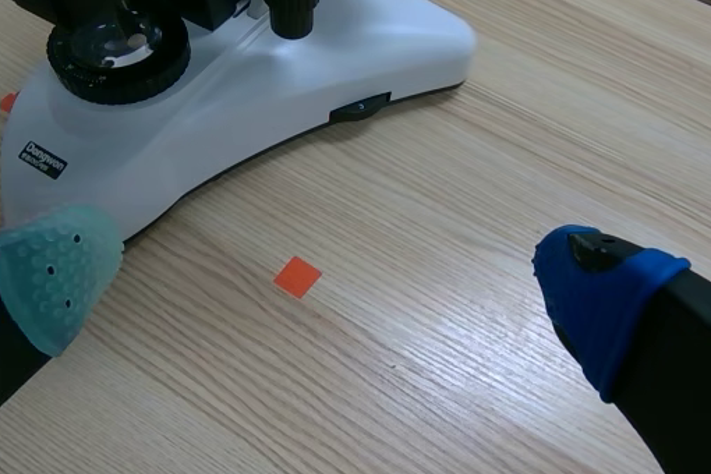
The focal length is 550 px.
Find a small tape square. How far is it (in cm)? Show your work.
Position in the image: (296, 278)
Endpoints: (284, 291), (308, 264)
Size in the image = sqrt((308 - 284)**2 + (291 - 264)**2) = 36 px
Actual size ~ 2.0 cm
Distance = focal length * actual size / size in the image = 550 * 2.0 / 36 = 30.6 cm
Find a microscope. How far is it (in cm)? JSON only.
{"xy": [276, 82], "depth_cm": 29.2}
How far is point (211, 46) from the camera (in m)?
0.280
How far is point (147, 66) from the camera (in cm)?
25.4
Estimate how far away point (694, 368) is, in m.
0.077
